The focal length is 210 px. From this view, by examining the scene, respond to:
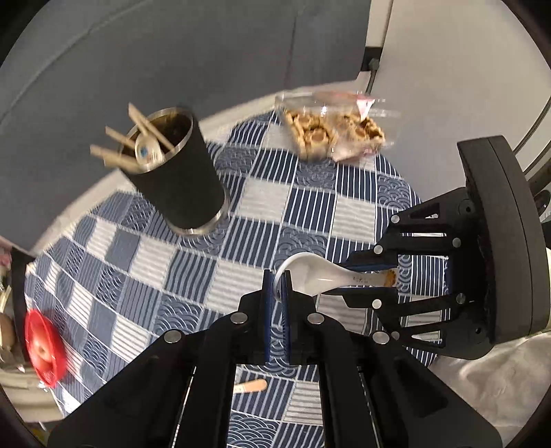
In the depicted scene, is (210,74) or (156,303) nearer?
(156,303)

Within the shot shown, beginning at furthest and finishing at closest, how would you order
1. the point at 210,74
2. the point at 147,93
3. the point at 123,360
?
1. the point at 210,74
2. the point at 147,93
3. the point at 123,360

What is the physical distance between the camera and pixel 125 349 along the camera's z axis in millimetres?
238

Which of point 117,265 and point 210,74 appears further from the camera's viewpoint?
point 210,74

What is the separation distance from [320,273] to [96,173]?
0.50 metres

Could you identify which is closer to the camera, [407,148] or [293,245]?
[293,245]

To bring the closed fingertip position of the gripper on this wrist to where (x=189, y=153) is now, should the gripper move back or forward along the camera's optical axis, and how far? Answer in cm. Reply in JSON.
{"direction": "forward", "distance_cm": 7.1}

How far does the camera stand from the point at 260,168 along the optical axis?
364mm

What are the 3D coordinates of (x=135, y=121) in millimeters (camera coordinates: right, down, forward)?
(-173, -127, 200)

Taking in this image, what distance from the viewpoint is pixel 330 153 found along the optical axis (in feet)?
1.16

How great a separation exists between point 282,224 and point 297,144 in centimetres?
14.5

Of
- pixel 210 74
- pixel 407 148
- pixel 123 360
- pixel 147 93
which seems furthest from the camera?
pixel 407 148

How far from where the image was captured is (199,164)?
229 millimetres

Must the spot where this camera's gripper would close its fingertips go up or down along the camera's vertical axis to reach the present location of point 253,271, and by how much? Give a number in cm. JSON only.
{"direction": "down", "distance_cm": 3.2}

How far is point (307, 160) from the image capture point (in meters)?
0.36

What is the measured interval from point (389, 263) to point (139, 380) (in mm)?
159

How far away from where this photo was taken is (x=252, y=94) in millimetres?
416

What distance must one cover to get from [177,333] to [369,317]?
275 mm

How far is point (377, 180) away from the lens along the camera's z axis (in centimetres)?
35.3

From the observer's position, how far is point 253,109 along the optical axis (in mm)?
438

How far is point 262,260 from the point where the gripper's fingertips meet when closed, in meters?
0.17

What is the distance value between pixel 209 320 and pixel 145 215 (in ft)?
0.71

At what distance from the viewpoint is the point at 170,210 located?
250 millimetres

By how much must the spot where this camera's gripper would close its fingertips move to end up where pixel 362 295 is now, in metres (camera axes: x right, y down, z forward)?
(0.064, 0.017, 0.010)

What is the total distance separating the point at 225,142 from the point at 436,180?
23.68 inches

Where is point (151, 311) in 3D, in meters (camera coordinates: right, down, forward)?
(-0.190, 0.134, 0.268)

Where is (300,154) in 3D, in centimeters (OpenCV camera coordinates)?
(4.5, -12.0, 35.2)
